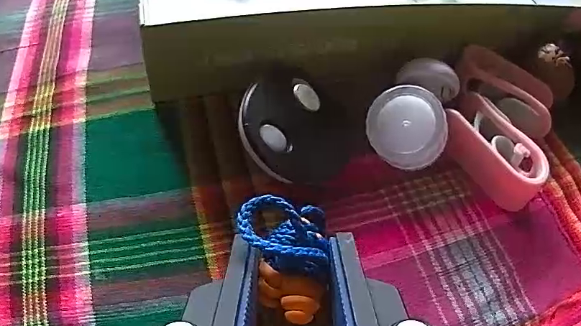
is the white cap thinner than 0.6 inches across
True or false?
false

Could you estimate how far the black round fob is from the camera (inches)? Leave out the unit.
5.4

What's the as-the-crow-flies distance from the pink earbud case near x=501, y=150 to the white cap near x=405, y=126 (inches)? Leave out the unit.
1.7

